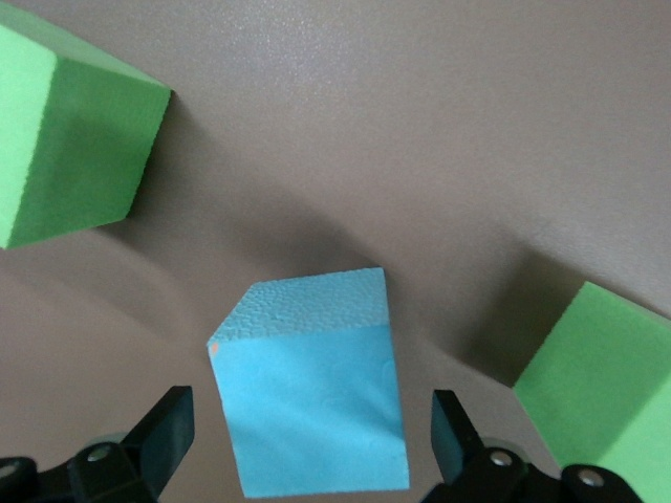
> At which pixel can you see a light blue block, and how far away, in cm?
(310, 388), 13 centimetres
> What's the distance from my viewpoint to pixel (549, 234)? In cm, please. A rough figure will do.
17
